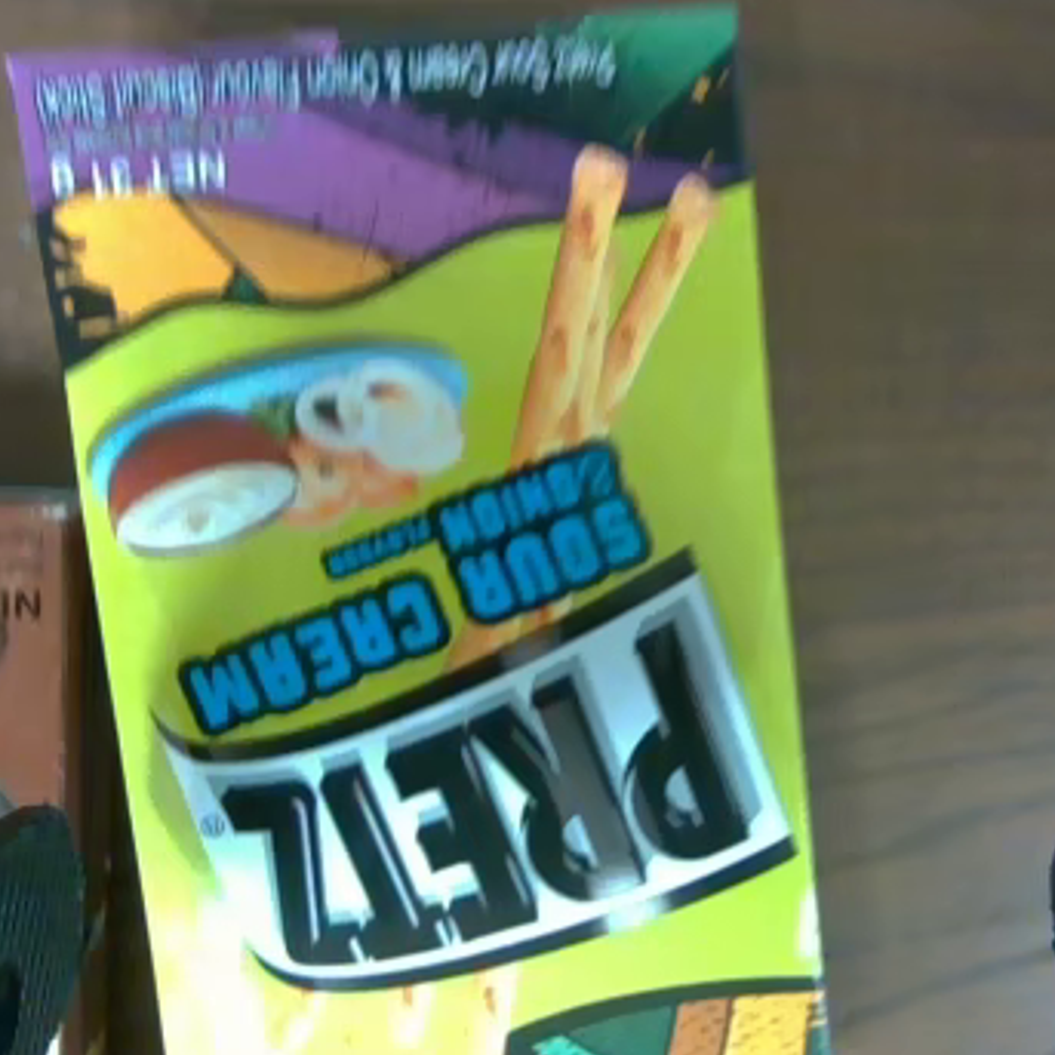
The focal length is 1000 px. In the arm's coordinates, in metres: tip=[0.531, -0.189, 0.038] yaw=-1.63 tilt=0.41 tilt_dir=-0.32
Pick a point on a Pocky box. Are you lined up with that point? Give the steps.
Pocky box: at (398, 238)
Where the gripper would land: (531, 816)
Gap right in the picture ~ -0.015 m
Gap up in the picture ~ 0.064 m
Picture right, in the arm's axes = (cos(yaw), sin(yaw)) = (cos(-1.63), sin(-1.63)) = (-0.059, -0.998)
Picture up, in the arm's axes = (-sin(yaw), cos(yaw)) = (0.998, -0.059)
Move = gap right * picture right + gap up * picture up = -0.015 * (-0.059, -0.998) + 0.064 * (0.998, -0.059) = (0.065, 0.011) m
New position = tip + move = (0.531, -0.189) + (0.065, 0.011) = (0.596, -0.178) m
Length of the move = sqrt(0.065**2 + 0.011**2) = 0.066 m
Lined up (within 0.02 m)? 0.066 >= 0.02, so no
